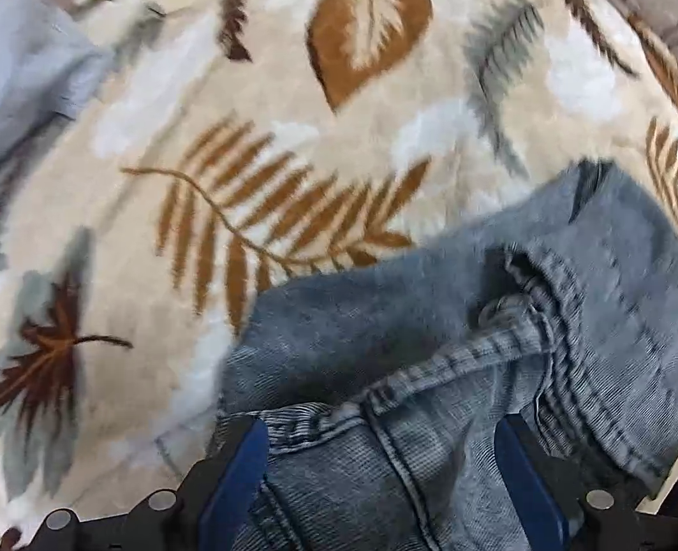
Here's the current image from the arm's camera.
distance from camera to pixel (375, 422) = 5 in
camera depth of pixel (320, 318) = 7 in
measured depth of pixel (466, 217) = 8 in
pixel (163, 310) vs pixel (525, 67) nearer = Pixel (163, 310)
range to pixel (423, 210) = 9 in
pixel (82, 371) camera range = 7 in
